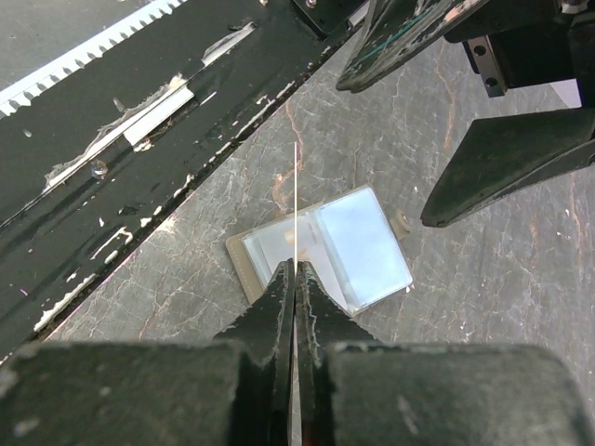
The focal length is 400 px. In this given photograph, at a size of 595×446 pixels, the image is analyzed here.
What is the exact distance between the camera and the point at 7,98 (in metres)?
0.266

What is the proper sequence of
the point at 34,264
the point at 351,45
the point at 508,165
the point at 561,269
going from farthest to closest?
the point at 561,269, the point at 351,45, the point at 34,264, the point at 508,165

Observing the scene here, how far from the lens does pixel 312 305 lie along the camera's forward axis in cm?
9.8

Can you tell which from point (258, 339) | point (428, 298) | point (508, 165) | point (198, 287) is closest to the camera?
point (258, 339)

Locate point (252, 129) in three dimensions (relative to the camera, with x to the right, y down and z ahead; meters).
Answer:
(-0.039, -0.082, 0.353)

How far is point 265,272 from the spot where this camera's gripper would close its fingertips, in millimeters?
169

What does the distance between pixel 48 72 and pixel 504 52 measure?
29.2cm

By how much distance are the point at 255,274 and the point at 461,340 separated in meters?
0.250

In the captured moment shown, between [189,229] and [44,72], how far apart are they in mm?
148

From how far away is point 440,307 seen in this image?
0.405m

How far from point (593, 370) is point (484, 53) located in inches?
19.42

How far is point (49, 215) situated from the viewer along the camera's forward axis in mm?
263

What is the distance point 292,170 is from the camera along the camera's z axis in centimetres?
36.2

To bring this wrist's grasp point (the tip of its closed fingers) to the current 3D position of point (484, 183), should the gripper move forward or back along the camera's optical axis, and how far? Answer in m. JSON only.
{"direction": "forward", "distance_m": 0.038}

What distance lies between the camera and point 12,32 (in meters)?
0.276

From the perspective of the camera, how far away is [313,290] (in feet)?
0.359

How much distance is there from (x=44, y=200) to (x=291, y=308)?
23.8 cm

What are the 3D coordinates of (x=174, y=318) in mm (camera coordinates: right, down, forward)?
(-87, 68, 285)

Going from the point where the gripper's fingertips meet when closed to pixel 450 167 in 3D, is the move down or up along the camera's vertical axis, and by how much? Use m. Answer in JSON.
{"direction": "up", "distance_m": 0.046}

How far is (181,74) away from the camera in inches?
12.92

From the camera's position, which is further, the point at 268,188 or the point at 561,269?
the point at 561,269

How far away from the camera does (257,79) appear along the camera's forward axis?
367 mm

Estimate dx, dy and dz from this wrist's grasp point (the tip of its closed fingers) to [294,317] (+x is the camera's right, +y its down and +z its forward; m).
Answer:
(0.000, 0.005, -0.056)

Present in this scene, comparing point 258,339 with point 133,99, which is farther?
point 133,99

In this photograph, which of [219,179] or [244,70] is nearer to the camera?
[219,179]

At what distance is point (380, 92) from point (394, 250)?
0.612 ft

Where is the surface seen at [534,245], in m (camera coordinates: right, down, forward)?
(0.301, 0.029, 0.505)
